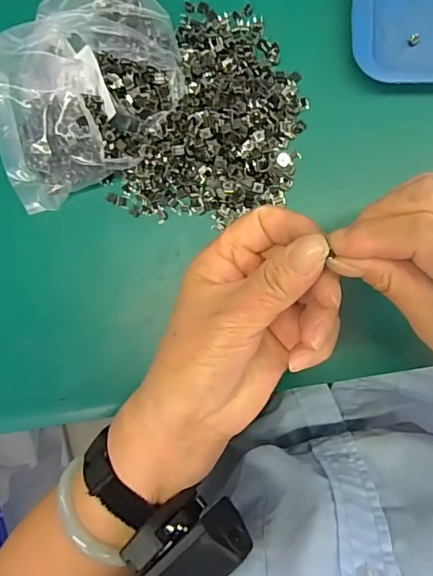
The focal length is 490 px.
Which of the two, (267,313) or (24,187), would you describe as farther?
(24,187)

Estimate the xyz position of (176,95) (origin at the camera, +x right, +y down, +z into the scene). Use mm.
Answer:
(-25, -125, 319)

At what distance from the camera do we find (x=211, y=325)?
0.724ft

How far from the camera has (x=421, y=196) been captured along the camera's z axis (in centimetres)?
18.5

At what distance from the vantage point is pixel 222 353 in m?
0.22

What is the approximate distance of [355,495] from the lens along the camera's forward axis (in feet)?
0.88

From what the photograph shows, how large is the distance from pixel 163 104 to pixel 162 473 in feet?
0.73

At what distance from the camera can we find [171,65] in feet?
1.02

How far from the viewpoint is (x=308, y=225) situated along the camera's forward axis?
22.9 cm

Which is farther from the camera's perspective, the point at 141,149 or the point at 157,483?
the point at 141,149

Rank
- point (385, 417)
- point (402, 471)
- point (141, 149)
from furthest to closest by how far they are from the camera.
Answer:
point (385, 417) > point (141, 149) > point (402, 471)

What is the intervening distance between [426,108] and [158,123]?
0.599 feet

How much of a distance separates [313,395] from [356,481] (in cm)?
14.6

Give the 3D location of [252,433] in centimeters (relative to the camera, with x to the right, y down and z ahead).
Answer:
(3.4, 12.7, 43.3)

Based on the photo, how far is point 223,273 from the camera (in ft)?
0.78

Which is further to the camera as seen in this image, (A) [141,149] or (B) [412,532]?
(A) [141,149]

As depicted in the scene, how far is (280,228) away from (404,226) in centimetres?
6.5

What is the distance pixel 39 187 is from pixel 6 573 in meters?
0.23

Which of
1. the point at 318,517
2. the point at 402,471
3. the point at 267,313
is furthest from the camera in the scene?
the point at 402,471

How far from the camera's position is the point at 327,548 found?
230 mm

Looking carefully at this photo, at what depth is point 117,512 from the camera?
0.855 ft

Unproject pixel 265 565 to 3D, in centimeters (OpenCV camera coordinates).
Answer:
(2.5, 13.6, 24.3)

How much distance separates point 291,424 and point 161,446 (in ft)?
0.64
